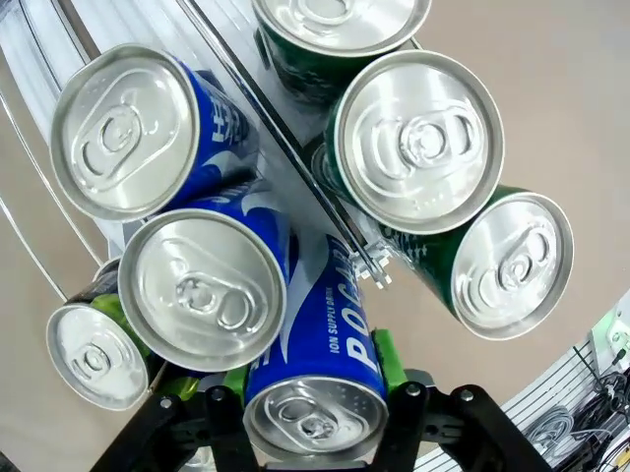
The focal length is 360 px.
The estimated depth of point <307, 262> from the camera is 17.3 cm.
As the crow flies, point <474, 198> to point <262, 49> is 17.2 cm.
The estimated depth of point <262, 49> from the camera is 20.4 cm.
Between point <196, 257> and point <436, 345>, the one that comes first in depth is point <196, 257>.
From the camera's viewpoint, the closer of point <233, 79> and point <493, 429> is point <493, 429>.
Seen from the camera, point <474, 198> lies at a depth of 9.9 cm.
